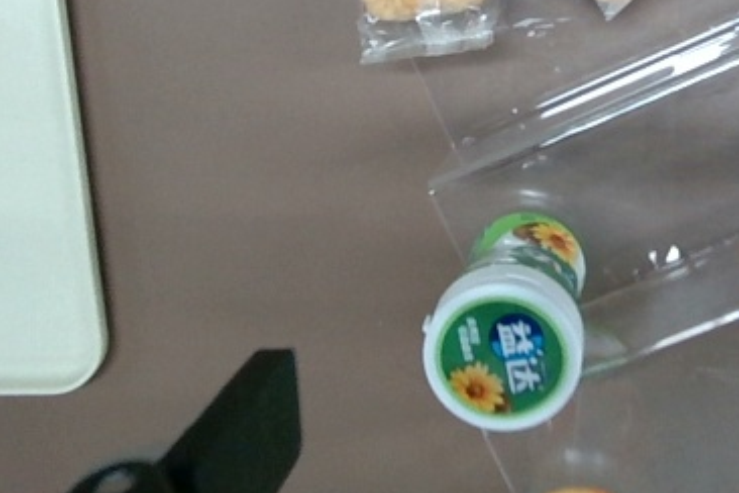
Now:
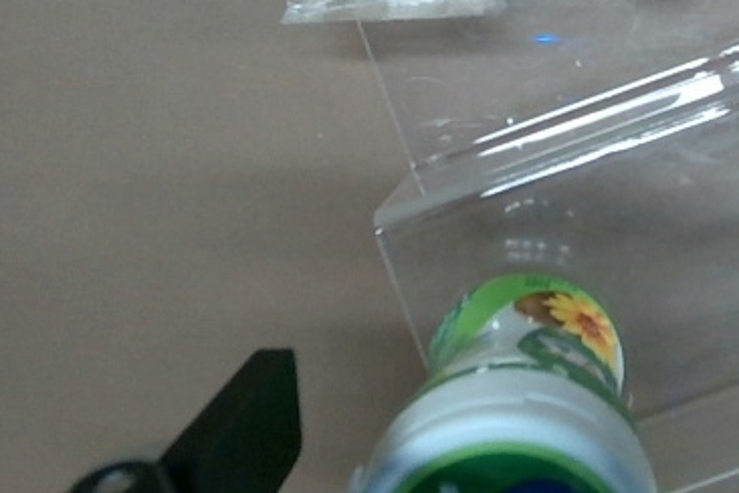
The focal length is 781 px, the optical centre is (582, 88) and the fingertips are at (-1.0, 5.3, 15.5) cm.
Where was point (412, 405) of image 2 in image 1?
[454, 283]
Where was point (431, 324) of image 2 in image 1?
[467, 244]
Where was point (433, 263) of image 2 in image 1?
[467, 209]
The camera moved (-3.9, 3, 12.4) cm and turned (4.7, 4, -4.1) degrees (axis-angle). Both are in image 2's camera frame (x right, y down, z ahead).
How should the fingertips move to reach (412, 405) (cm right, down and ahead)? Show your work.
In image 1: (454, 283)
Lens distortion: small
Without the rotation = (454, 283) rotated by (-4.7, -4, 4.1) degrees = (377, 344)
Disparity in y = 344 − 405 = -61 px
Pixels from centre = 344 − 88 = 256 px
Depth = (focal length × move down − pixels from centre × move ahead) / disparity = (781 × 3 − 256 × 12.4) / (-61) = (2343 − 3174.4) / (-61) = -831.4 / (-61) = 13.6 cm
Right of the camera = (x − centre x) × depth / focal length = (412 − 582) × 13.6 / 781 = -3.0 cm
Down from the camera = (y − centre y) × depth / focal length = (405 − 88) × 13.6 / 781 = 5.5 cm
From the fingertips = (right, down, depth) − fingertips = (-3.0, 5.5, 13.6) − (-1.0, 5.3, 15.5) = (-2.0, 0.2, -1.9) cm
Between the fingers? yes
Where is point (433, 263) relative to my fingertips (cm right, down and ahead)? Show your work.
In image 1: (467, 209)
Lens distortion: small
Without the rotation = (467, 209) rotated by (-4.7, -4, 4.1) degrees = (397, 267)
Disparity in x = 397 − 433 = -36 px
Pixels from centre = 397 − 582 = -185 px
Depth = (focal length × move right − pixels from centre × move ahead) / disparity = (781 × (-3.9) − (-185) × 12.4) / (-36) = (-3045.9 − (-2294)) / (-36) = -751.9 / (-36) = 20.9 cm
Right of the camera = (x − centre x) × depth / focal length = (433 − 582) × 20.9 / 781 = -4.0 cm
Down from the camera = (y − centre y) × depth / focal length = (263 − 88) × 20.9 / 781 = 4.7 cm
From the fingertips = (right, down, depth) − fingertips = (-4.0, 4.7, 20.9) − (-1.0, 5.3, 15.5) = (-3.0, -0.6, 5.4) cm
Between the fingers? no
